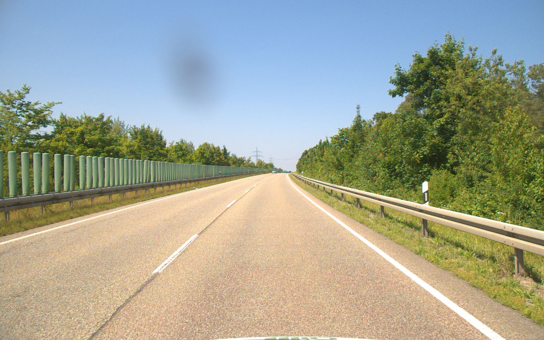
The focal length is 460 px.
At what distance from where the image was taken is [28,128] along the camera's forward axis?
32.8 metres

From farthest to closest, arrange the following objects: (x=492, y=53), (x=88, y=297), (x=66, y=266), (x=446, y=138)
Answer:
(x=446, y=138) > (x=492, y=53) > (x=66, y=266) > (x=88, y=297)

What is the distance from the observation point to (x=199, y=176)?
44.1m

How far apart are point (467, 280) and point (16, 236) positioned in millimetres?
9310

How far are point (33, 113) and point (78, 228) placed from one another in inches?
967

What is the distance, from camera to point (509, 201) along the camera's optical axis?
1342 cm

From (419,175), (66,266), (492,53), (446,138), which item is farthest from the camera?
(446,138)

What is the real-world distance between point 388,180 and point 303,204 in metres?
8.54

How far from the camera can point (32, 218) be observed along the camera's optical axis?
13.2 m

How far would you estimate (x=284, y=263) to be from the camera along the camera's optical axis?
7305mm

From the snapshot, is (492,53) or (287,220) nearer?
(287,220)

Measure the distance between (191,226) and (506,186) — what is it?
9684 mm

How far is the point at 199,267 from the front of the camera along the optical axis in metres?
6.97

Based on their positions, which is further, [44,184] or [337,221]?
[44,184]

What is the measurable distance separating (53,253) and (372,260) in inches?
222

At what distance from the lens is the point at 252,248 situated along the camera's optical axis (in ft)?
28.5

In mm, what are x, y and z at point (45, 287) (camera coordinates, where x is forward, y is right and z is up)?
(5935, -3001, -1482)

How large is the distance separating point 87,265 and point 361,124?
4207 cm

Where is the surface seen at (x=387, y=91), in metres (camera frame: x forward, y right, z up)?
(26.27, 6.38, 4.14)

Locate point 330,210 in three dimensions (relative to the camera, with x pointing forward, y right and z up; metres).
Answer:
(17.06, 2.02, -1.53)

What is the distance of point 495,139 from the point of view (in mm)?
14468

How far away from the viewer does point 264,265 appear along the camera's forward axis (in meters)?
7.29

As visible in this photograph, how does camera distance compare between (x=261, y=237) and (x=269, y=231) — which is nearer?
(x=261, y=237)
